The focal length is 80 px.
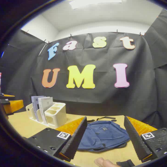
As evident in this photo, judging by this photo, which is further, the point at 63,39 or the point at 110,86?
the point at 63,39

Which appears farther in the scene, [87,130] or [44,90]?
[44,90]

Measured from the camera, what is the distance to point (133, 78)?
676 millimetres

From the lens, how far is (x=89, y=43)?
3.157ft

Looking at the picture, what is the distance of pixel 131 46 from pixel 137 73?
1.414ft

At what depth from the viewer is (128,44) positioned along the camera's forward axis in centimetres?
75.0

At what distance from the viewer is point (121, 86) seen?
675 mm

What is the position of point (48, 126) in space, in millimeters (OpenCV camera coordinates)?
(-299, 343, 452)

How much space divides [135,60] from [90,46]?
2.064ft

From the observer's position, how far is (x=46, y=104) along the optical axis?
1.935 ft

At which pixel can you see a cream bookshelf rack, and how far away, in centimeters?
(55, 115), 46.8 centimeters

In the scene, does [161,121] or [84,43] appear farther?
[84,43]

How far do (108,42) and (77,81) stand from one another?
728 millimetres

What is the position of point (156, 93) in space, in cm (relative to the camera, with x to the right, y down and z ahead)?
(75.3, 9.9, 51.5)

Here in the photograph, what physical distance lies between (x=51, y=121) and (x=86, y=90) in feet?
1.68

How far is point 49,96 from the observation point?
3.125 feet

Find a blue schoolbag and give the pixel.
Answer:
(102, 135)

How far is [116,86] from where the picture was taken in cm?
70.3

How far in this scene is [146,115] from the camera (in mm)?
555
